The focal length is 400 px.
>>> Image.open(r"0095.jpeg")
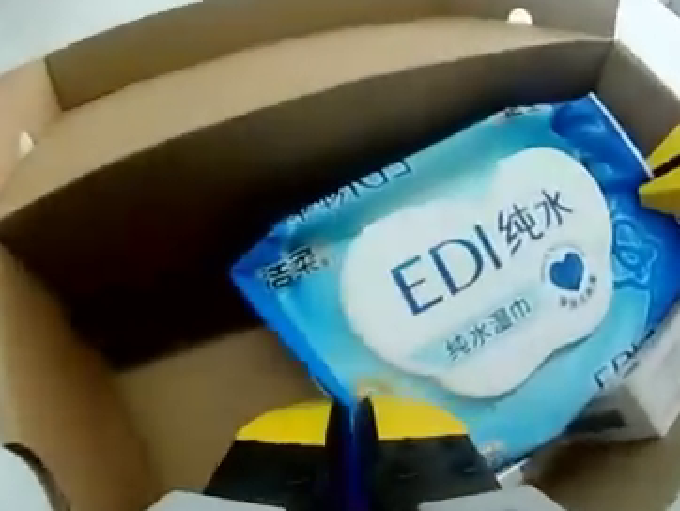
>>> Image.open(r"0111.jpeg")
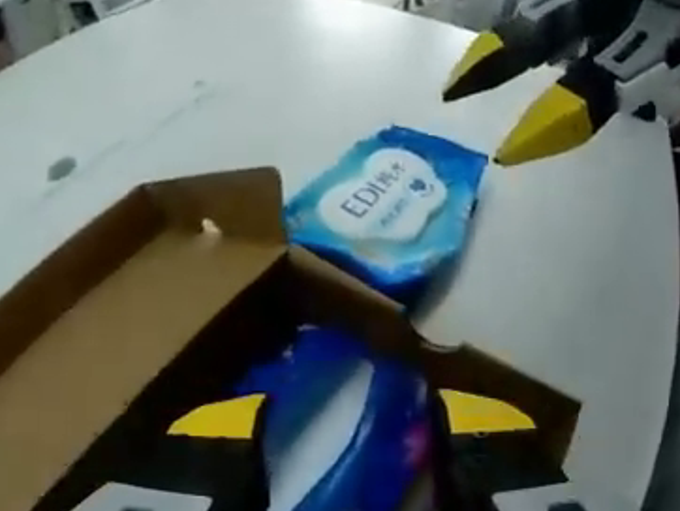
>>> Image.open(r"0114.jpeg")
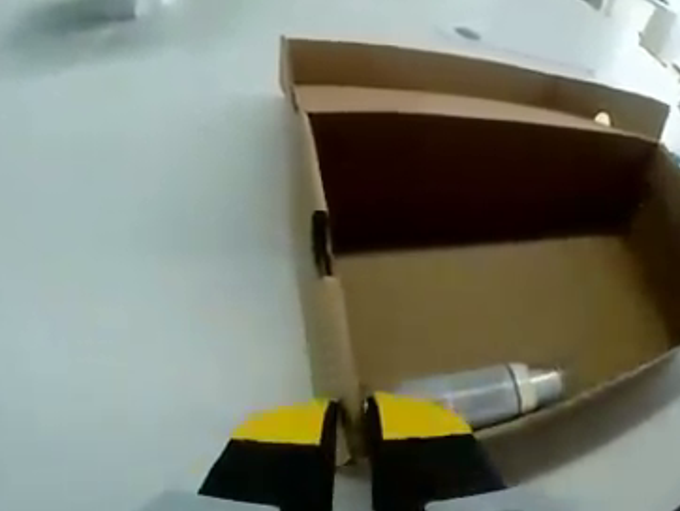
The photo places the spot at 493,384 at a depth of 17.9 centimetres.
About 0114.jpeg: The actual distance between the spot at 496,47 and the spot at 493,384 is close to 48.6 centimetres.
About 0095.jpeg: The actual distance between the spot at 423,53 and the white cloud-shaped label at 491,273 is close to 8.1 centimetres.
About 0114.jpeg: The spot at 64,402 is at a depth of 16.7 centimetres.
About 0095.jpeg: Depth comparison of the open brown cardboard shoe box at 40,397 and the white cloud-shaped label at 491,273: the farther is the white cloud-shaped label.
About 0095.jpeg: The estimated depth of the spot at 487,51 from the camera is 12.7 centimetres.
